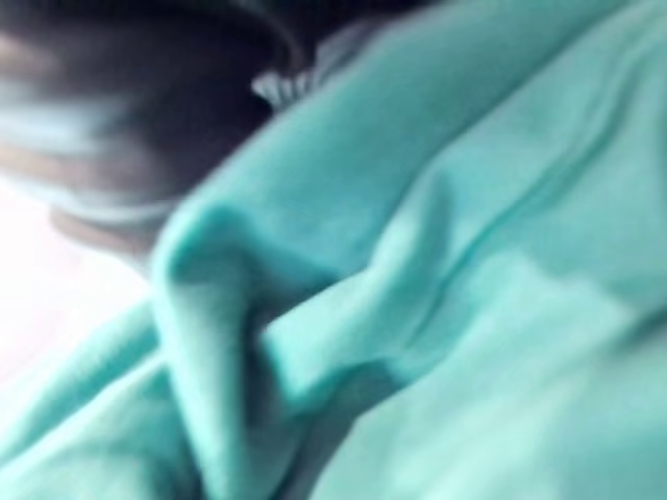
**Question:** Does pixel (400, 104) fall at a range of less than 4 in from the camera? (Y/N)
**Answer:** Y

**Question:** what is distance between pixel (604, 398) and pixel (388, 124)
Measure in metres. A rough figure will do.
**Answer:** 0.08 m

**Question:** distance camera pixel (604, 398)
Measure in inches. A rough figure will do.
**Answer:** 3 in

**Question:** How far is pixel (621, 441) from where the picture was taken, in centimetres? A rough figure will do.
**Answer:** 7 cm

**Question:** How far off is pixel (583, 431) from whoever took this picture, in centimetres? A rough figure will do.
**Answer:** 8 cm

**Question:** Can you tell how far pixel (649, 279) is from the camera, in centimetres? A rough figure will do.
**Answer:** 9 cm

